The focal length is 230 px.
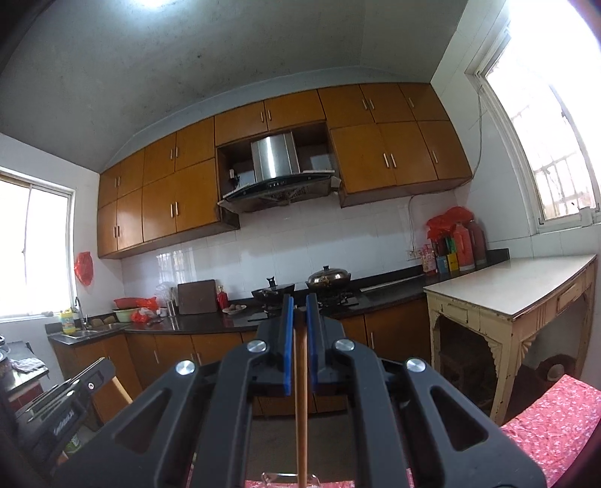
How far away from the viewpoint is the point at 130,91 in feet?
3.871

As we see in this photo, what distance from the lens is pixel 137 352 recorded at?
4.469 feet

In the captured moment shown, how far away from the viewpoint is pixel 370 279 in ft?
5.743

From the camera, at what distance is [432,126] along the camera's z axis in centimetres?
144.2

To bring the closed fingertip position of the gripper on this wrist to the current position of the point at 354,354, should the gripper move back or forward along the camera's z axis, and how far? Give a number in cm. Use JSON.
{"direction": "back", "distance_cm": 5.7}

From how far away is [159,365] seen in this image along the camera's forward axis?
4.371 feet

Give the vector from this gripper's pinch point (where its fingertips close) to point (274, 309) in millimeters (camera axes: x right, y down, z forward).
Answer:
(-176, 403, 1391)

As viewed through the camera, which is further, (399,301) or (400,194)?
(400,194)

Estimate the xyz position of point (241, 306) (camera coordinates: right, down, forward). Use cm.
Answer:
(-46.4, 49.4, 176.3)

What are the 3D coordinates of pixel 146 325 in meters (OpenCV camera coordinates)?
(-1.258, 0.663, 1.511)

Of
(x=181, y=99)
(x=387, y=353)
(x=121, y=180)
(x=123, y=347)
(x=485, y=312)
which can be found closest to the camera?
(x=485, y=312)

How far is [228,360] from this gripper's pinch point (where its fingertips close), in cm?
6.6

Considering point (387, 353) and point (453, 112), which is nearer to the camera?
point (387, 353)

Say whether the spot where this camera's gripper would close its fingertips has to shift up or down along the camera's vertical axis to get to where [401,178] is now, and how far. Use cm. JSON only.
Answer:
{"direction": "up", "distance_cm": 49.3}

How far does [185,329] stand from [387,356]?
130.8 cm

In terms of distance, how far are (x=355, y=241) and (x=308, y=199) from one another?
19.92 inches

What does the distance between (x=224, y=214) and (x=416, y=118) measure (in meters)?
1.676

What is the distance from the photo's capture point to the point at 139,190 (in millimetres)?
1677

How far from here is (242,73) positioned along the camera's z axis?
147.9 centimetres

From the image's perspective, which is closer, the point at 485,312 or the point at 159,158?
the point at 485,312

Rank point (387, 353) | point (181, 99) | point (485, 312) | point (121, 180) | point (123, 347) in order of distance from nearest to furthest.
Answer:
1. point (485, 312)
2. point (387, 353)
3. point (123, 347)
4. point (181, 99)
5. point (121, 180)

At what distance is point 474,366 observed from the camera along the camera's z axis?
0.716 meters

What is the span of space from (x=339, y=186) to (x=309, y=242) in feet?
1.633

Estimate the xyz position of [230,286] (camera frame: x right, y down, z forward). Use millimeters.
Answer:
(-588, 356, 1881)

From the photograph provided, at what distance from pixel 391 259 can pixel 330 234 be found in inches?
21.20

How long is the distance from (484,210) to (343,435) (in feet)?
6.019

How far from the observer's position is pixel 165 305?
1860 millimetres
